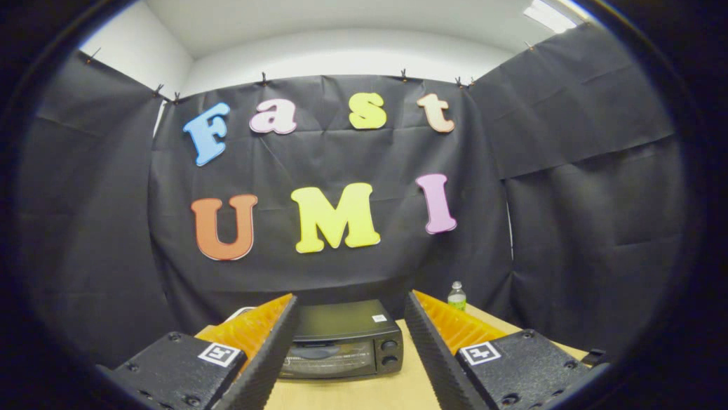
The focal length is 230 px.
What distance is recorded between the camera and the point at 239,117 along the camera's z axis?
1020 mm

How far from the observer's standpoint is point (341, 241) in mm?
908

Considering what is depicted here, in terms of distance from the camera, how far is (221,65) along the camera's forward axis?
1.14 metres

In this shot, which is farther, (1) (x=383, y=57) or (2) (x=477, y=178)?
(1) (x=383, y=57)

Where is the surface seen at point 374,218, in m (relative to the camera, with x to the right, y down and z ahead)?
(0.046, 0.066, 0.975)

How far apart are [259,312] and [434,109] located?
1.46 m

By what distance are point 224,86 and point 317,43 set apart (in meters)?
0.82

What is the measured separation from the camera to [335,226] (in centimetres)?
93.0

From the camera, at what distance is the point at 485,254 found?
3.318 feet

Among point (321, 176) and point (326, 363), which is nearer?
point (326, 363)

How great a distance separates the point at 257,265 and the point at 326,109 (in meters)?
0.95

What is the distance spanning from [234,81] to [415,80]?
1220 mm

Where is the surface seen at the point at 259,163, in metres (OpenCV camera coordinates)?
(-0.475, -0.223, 0.958)

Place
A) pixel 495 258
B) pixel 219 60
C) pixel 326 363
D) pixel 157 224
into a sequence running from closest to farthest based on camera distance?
pixel 326 363 < pixel 157 224 < pixel 495 258 < pixel 219 60

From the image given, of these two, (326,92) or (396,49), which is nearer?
(326,92)

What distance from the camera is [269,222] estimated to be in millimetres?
880

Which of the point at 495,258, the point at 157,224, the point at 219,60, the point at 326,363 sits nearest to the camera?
the point at 326,363

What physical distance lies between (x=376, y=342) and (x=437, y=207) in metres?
0.76

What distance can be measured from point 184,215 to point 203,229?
5.53 inches

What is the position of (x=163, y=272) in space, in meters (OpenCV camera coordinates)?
(-0.896, 0.339, 0.684)

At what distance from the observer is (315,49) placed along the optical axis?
1.31m

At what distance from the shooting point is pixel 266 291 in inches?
30.33

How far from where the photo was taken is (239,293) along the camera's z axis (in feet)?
2.45
